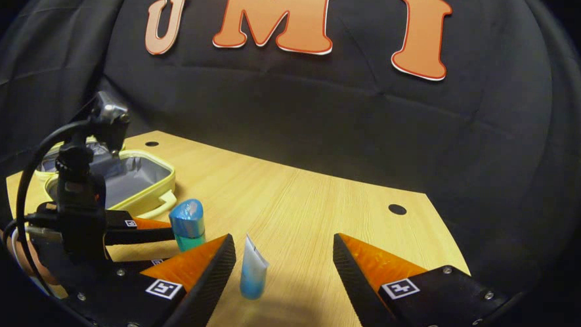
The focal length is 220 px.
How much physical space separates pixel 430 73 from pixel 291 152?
47.6cm

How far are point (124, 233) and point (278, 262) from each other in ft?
0.787

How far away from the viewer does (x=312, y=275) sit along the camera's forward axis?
0.974ft

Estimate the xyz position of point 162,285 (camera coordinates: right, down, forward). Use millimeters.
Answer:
(-56, 65, 67)

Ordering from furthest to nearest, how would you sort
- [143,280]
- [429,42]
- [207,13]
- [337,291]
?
1. [207,13]
2. [429,42]
3. [337,291]
4. [143,280]

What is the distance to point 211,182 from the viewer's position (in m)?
0.512

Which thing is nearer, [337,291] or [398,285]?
[398,285]

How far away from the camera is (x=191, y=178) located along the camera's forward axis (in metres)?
0.512

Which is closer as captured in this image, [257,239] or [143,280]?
[143,280]

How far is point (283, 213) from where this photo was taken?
44.7 cm

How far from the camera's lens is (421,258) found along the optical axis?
1.086 feet

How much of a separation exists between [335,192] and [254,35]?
1.763 feet

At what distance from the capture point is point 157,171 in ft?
1.410

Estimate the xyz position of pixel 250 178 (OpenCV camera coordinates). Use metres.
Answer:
(-0.107, 0.048, 0.558)

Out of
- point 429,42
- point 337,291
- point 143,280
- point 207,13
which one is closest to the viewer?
point 143,280

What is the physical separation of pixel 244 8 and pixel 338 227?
2.263ft

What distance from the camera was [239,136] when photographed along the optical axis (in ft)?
2.151

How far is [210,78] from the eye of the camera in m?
0.574

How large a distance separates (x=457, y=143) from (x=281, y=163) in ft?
1.805

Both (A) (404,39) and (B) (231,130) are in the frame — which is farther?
(B) (231,130)

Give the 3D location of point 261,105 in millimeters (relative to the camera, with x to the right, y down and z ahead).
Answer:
(-83, -188, 580)

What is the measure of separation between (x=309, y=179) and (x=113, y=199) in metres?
0.514

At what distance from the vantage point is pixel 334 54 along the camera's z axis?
17.75 inches
